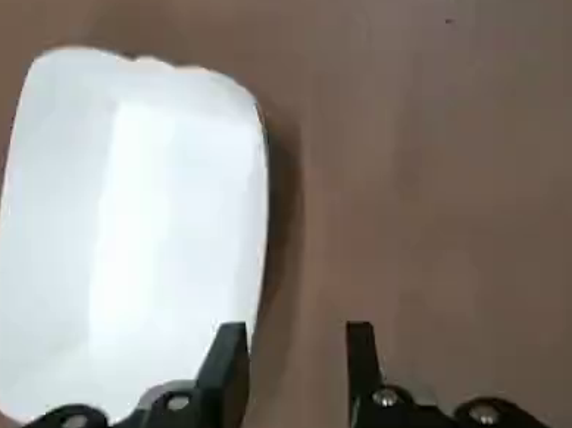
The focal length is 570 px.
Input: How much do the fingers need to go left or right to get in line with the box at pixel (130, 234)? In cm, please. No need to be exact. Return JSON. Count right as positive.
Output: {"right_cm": -8}
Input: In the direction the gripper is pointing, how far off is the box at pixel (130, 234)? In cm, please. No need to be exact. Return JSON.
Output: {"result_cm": 10}
